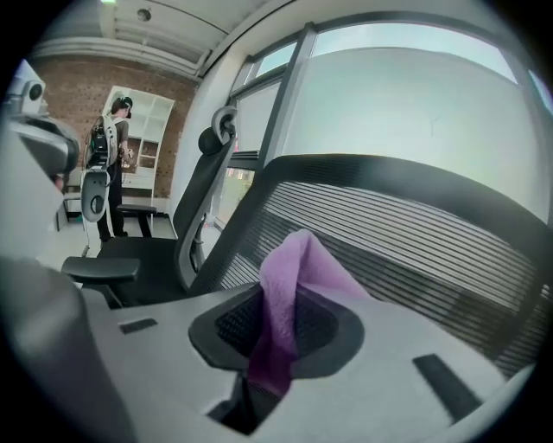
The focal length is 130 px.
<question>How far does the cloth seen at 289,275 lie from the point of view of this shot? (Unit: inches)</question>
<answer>Its depth is about 3.7 inches.</answer>
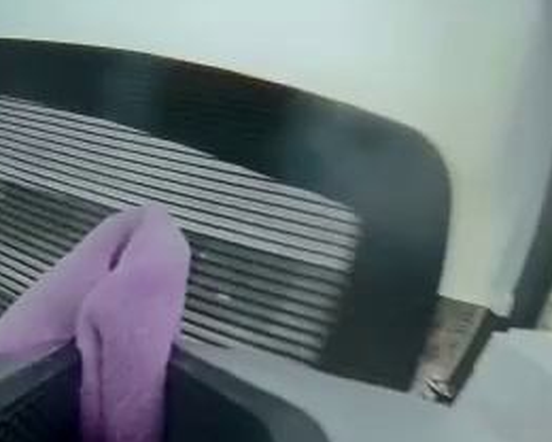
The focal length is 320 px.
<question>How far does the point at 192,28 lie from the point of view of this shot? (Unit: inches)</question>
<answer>Its depth is about 23.9 inches.</answer>
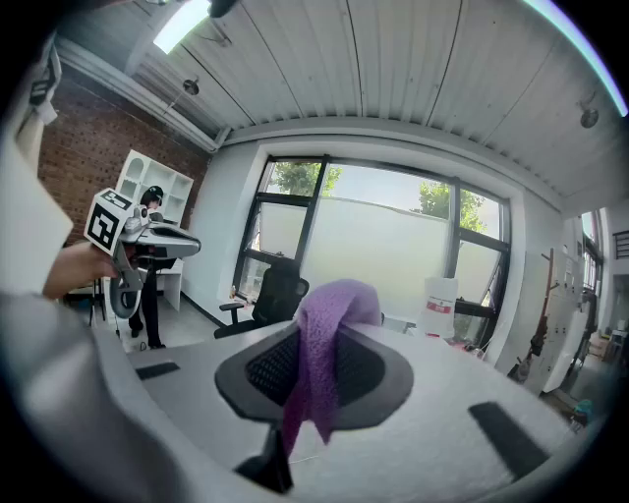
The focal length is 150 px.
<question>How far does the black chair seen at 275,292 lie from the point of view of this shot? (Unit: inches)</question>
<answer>Its depth is about 54.0 inches.</answer>
